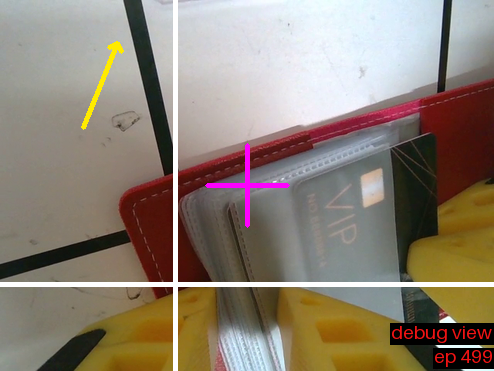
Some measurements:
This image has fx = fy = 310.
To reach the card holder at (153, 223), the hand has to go left.
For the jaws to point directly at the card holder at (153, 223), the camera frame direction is up.
